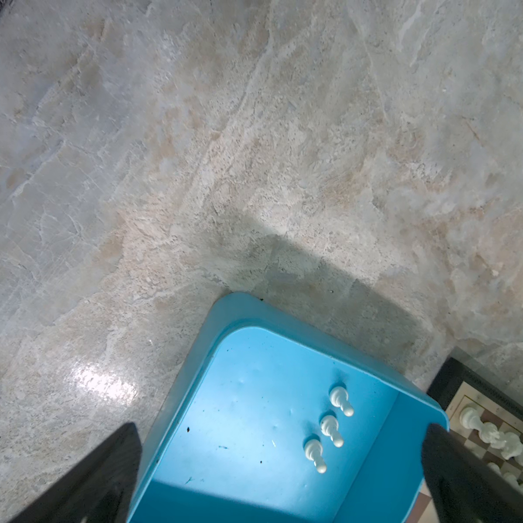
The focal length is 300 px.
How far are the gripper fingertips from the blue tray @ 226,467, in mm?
177 millimetres
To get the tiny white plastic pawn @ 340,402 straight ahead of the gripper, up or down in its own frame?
down
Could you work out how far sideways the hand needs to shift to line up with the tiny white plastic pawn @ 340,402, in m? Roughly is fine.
right: 0.05 metres
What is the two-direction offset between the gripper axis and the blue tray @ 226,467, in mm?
left: 41 millimetres / down: 150 millimetres
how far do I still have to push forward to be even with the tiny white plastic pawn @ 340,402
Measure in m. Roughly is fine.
0.11 metres
